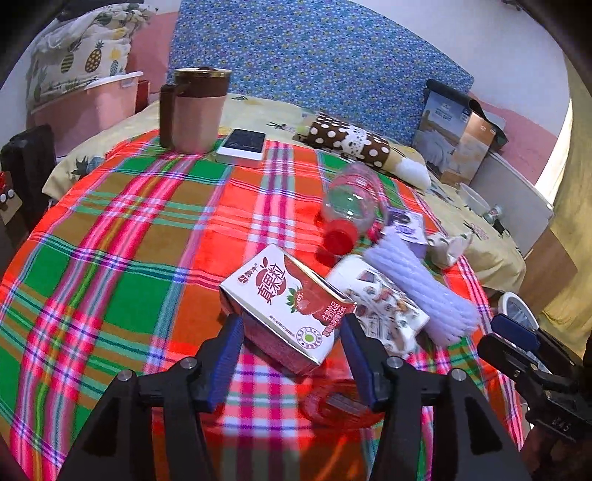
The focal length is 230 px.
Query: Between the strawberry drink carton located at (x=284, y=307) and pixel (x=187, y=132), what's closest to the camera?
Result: The strawberry drink carton located at (x=284, y=307) is the nearer one.
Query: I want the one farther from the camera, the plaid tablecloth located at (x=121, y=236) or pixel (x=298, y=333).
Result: The farther one is the plaid tablecloth located at (x=121, y=236).
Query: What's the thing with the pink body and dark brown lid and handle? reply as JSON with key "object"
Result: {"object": "tumbler"}
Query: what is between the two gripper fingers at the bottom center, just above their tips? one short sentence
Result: It's a red and white carton with a strawberry picture on it.
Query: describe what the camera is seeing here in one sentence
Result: Black gripper fingers are reaching toward a red and white carton on a bright plaid cloth, with a bottle, a purple glove-like item, a tumbler and other household things around it.
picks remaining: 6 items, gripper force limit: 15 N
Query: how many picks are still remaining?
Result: 6 items
